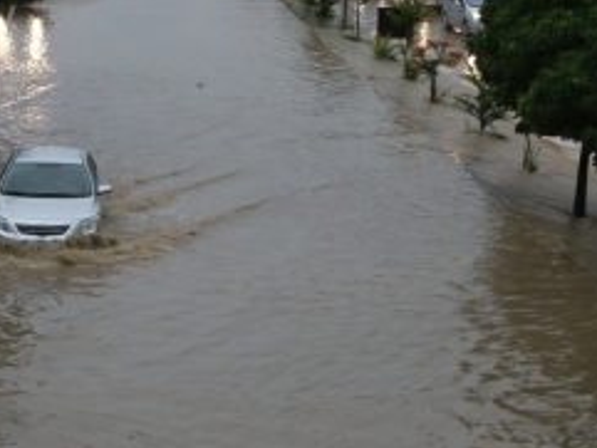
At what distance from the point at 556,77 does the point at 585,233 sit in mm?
2658

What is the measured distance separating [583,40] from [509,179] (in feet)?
13.9

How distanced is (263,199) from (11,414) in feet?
33.9

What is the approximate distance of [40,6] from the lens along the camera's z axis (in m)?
48.5

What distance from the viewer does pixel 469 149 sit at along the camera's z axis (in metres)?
30.3

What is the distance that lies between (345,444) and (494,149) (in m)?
15.7

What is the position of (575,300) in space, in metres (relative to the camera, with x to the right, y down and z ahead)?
(3.32, 0.91, 21.05)

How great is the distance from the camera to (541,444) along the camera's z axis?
52.0 ft

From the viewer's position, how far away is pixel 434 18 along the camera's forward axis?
4583cm

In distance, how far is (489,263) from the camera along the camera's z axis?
73.8 feet

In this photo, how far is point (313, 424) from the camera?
16116mm

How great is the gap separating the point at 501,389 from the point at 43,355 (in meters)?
4.63

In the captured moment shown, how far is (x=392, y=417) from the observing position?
16337 millimetres

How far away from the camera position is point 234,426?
52.5ft

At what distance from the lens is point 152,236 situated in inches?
918

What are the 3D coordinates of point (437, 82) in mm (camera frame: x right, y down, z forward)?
(2915, -2965, 36749)

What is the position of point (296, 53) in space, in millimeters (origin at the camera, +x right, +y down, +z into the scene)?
(-57, -3979, 40709)
